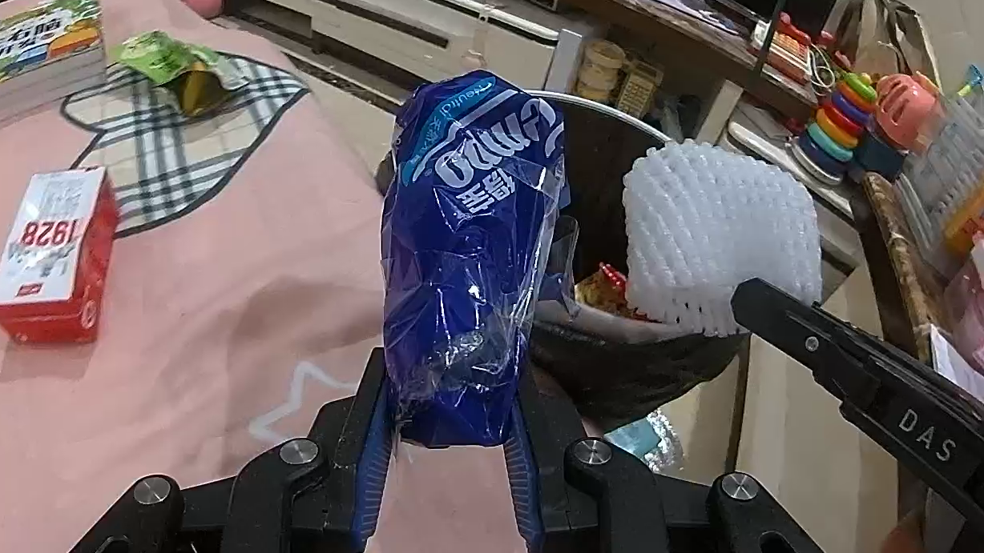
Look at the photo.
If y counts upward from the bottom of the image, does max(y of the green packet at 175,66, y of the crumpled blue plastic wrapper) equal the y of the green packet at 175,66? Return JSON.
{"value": "yes"}
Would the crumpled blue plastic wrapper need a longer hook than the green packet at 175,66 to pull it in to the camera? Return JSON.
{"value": "no"}
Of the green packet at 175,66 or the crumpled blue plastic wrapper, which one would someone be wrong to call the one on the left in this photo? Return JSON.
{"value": "the crumpled blue plastic wrapper"}
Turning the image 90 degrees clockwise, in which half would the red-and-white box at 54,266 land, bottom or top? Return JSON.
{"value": "top"}
